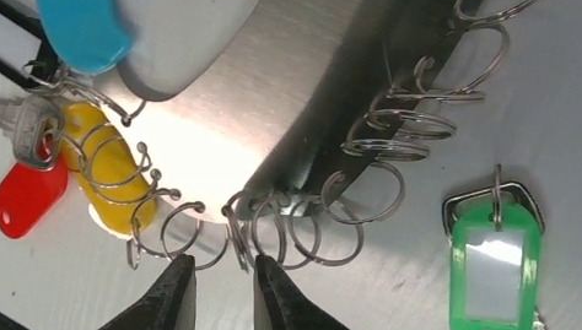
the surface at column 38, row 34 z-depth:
165 mm.
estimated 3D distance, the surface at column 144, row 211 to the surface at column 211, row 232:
24 mm.
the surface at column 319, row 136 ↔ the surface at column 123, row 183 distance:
65 mm.
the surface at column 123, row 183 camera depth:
166 mm.
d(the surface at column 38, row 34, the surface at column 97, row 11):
25 mm.
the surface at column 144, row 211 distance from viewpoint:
175 mm.
